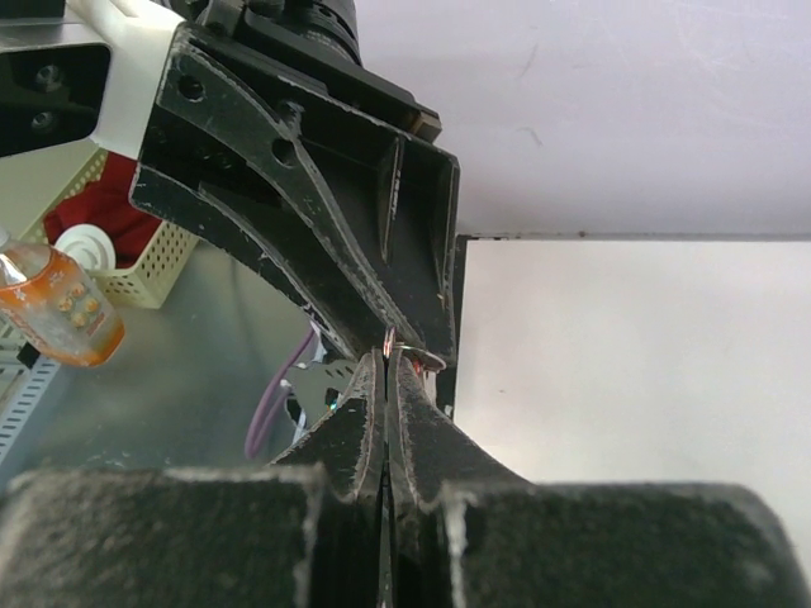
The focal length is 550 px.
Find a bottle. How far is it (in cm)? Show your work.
Pixel: (42, 291)
Opposite edges: (13, 322), (72, 260)
Apparent size = √((72 - 13)² + (322 - 260)²) = 86 px
True size ≈ 9.2 cm
Distance from the camera = focal length × true size / apparent size = 550 × 9.2 / 86 = 58.8 cm
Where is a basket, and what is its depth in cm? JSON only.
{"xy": [136, 285], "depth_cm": 68.4}
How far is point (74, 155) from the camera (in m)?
0.97
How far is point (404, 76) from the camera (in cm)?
63.9
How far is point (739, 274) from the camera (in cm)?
64.2
